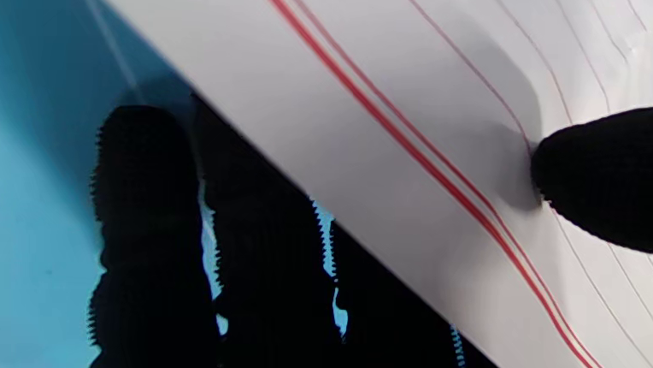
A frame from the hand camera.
[request] Estimate the distance from the camera to point 86,10. Use a full sentence.
[reply] Point 86,10 is at a depth of 0.080 metres.
[request] If you stretched a string from point 171,27 straight to point 163,192, how long would it be? Use a full sentence.
[reply] The straight-line distance between point 171,27 and point 163,192 is 0.031 metres.
[request] Report the depth value at point 163,192. Use a full sentence.
[reply] Point 163,192 lies at roughly 0.094 metres from the camera.
